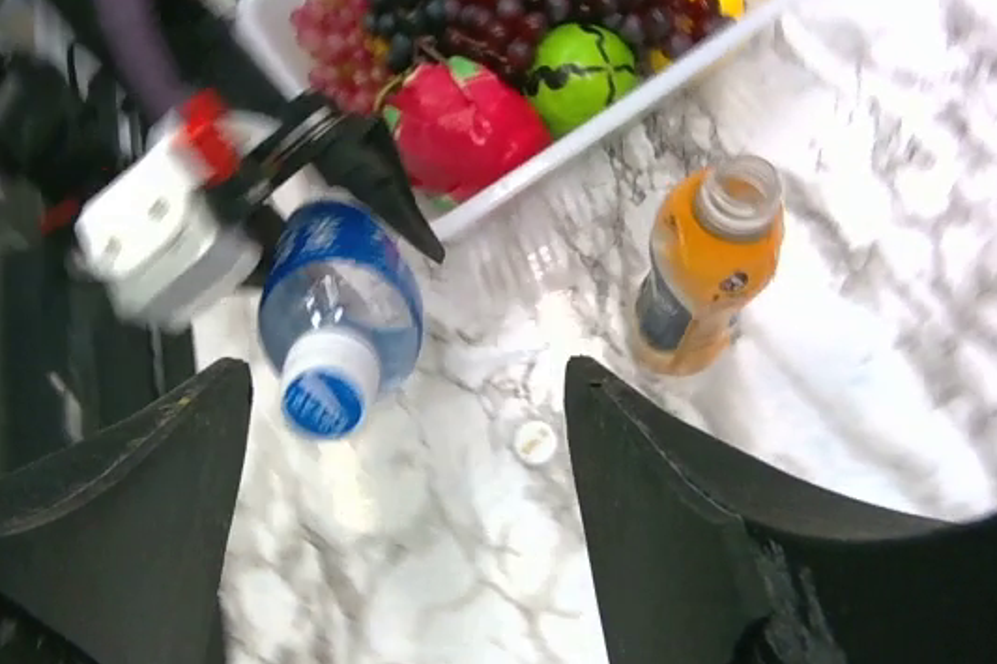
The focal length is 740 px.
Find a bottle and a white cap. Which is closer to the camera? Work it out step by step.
Bottle: at (719, 227), depth: about 31.4 cm
White cap: at (332, 367), depth: about 21.8 cm
Comparison: 21.8 < 31.4
Answer: white cap
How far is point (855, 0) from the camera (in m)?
0.569
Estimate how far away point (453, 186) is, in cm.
50.2
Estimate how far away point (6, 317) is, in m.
0.595
